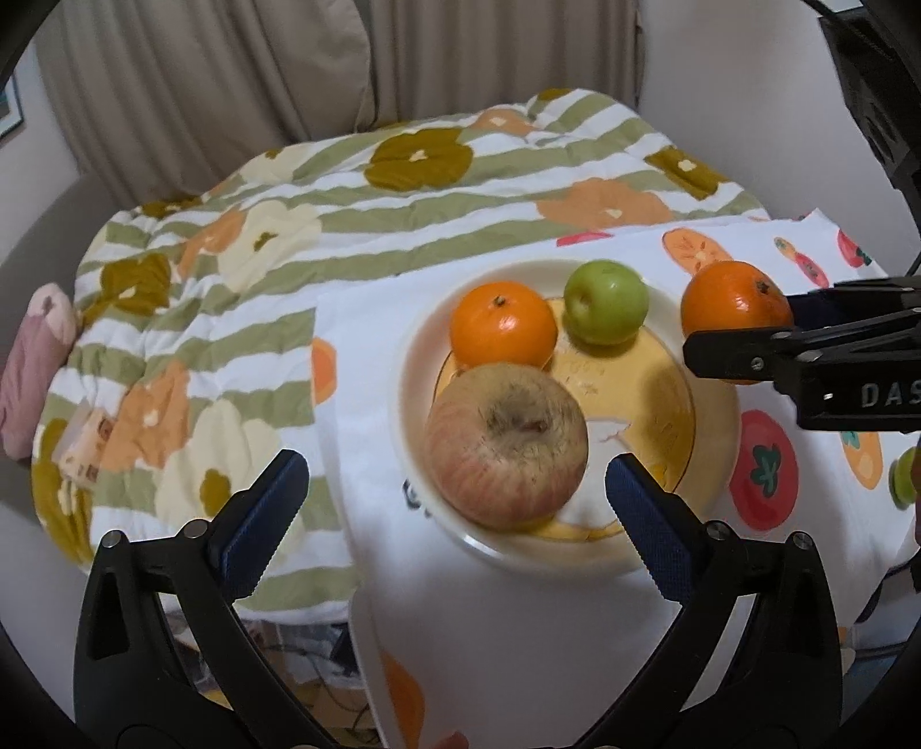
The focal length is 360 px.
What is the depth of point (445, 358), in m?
0.22
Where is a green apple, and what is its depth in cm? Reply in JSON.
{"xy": [606, 301], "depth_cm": 18.8}
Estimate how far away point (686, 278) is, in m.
0.26
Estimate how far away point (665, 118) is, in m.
0.95
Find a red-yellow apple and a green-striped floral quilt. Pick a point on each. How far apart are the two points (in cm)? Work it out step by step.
Red-yellow apple: pixel (507, 445), depth ≈ 12.5 cm
Green-striped floral quilt: pixel (259, 260), depth ≈ 62.2 cm
Offset in the image plane ≈ 47.4 cm
Depth offset = 62.2 - 12.5 = 49.7 cm
Total distance = sqrt(offset in the image plane^2 + depth offset^2) = sqrt(47.4^2 + 49.7^2) = 68.7 cm
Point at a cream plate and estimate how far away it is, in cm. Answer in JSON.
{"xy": [415, 358], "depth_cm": 20.0}
